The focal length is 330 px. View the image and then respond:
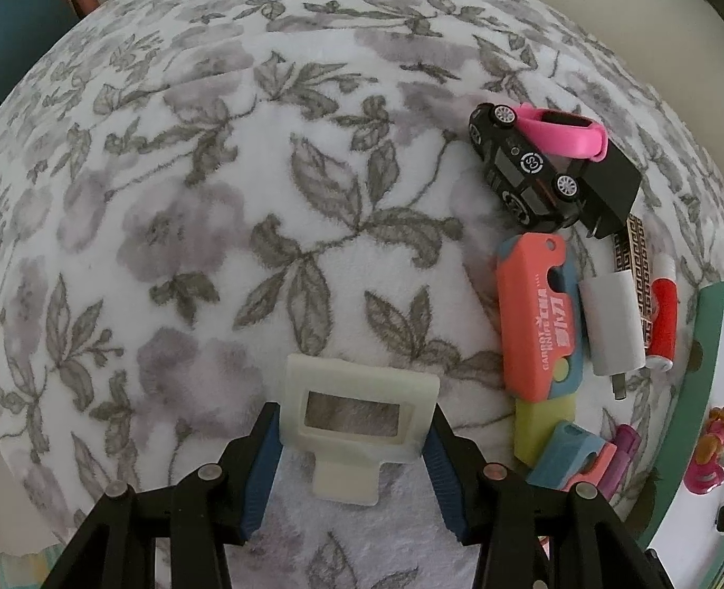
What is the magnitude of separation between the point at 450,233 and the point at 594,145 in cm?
9.2

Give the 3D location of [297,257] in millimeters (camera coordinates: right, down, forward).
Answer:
(-27, -16, 137)

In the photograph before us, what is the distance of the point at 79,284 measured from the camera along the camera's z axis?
0.13 metres

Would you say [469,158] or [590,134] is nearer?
[590,134]

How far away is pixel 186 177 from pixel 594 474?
0.24 metres

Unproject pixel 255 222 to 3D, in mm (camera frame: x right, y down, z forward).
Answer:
(-48, -33, 140)

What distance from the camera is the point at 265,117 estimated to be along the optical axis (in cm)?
15.4

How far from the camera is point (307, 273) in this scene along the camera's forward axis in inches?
5.36

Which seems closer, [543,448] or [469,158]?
[543,448]

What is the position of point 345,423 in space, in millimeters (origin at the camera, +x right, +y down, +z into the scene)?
(-7, 52, 124)

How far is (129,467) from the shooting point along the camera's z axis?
0.11 meters

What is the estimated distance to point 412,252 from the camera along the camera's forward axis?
0.464 ft

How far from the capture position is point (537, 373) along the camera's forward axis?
0.374ft

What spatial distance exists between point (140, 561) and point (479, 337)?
0.475 feet

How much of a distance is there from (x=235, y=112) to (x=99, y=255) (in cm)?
10.9

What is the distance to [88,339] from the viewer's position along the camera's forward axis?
123 mm

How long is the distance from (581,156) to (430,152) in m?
0.08

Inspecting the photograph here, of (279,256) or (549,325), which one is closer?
(549,325)

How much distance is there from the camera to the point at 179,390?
122 mm

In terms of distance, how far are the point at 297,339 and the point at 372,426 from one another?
4.7 centimetres

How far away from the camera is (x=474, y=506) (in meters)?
0.06
